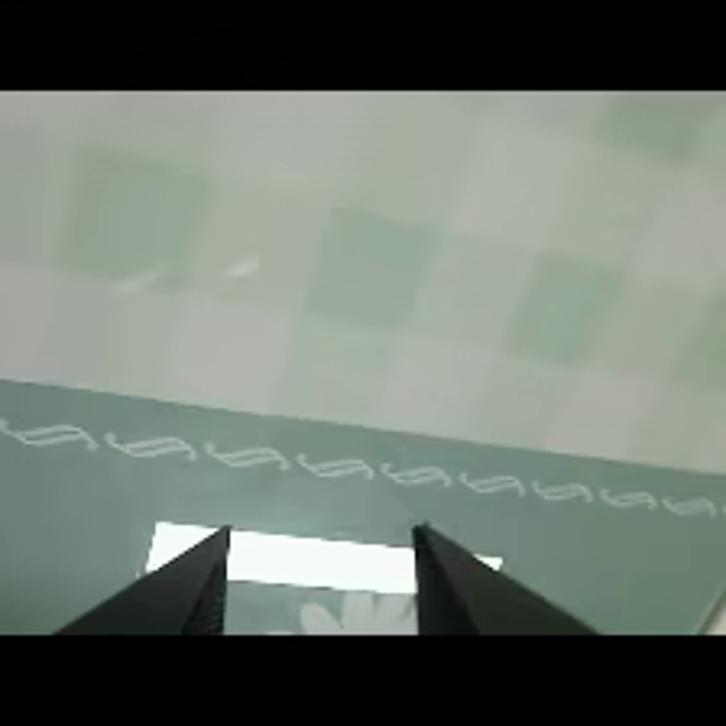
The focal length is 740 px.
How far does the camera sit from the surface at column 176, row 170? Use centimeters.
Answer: 24.2 cm
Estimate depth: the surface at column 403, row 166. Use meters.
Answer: 0.259 m
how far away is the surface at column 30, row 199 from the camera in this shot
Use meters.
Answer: 0.235 m
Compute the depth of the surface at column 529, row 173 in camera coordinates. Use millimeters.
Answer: 269 mm
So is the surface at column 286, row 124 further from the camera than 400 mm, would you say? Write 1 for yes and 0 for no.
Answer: 0
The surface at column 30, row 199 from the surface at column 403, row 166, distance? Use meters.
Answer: 0.124 m
